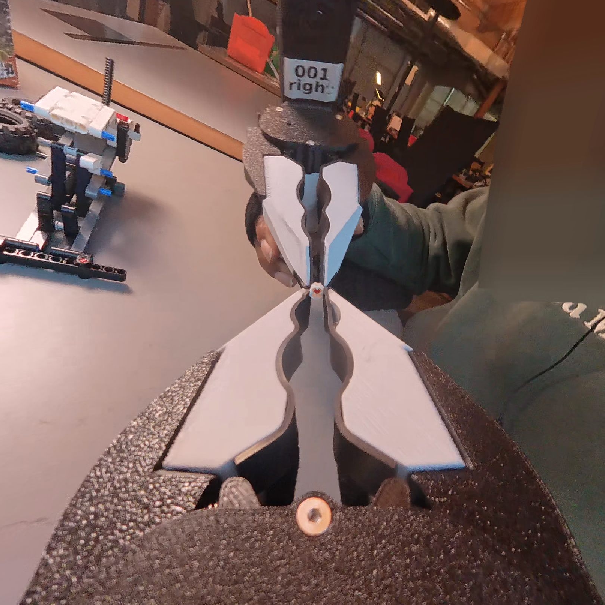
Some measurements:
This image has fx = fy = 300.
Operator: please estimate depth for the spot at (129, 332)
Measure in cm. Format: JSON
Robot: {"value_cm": 22.7}
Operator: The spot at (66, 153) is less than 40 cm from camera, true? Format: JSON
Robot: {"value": true}
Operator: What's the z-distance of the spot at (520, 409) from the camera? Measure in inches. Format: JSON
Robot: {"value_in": 8.5}
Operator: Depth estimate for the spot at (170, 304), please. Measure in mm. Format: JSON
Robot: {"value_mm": 264}
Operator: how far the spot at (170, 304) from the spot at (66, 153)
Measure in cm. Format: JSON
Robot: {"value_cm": 14.4}
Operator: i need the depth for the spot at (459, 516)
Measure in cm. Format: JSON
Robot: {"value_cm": 5.1}
